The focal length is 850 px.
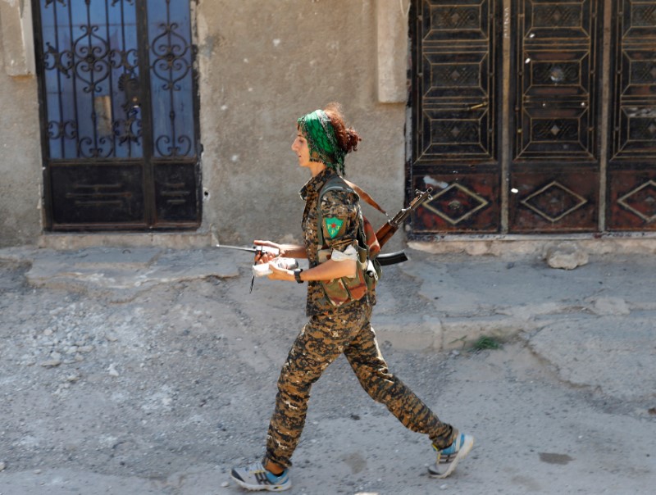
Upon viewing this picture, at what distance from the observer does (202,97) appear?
20.9 feet

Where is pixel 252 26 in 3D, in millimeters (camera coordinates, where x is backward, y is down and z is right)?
(-6293, -1642, -558)

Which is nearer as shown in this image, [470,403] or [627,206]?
[470,403]

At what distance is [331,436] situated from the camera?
14.9ft

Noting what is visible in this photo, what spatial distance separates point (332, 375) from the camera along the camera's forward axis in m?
5.18

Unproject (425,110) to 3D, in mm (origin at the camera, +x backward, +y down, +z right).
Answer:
(-6445, -1045, 746)

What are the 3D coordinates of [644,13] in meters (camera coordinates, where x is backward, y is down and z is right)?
(-6.43, -1.78, 2.40)

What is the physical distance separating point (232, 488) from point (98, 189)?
3363 millimetres

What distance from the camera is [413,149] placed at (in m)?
6.48

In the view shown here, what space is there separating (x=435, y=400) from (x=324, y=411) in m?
0.67

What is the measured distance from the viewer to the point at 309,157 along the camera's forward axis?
363cm

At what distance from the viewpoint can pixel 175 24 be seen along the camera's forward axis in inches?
251

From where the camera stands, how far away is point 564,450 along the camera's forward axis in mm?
4289

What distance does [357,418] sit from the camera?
4766 mm

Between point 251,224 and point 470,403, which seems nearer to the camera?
point 470,403

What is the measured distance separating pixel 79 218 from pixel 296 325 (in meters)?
2.13

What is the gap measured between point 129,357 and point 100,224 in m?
1.64

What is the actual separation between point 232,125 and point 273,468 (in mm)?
3250

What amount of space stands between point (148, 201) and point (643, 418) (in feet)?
12.7

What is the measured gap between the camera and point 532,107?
6469mm

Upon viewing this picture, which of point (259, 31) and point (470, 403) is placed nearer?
point (470, 403)
